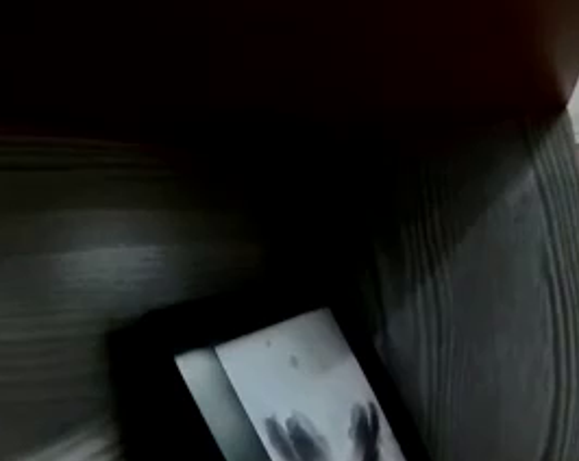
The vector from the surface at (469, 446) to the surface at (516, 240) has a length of 10.1 centimeters.
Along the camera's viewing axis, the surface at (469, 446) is 12.6 centimeters out.
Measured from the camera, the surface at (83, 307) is 7.8 centimeters away.
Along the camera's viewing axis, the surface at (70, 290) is 7.7 centimeters out.
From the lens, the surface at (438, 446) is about 13.3 centimeters away.
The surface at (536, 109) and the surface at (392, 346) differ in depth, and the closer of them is the surface at (536, 109).
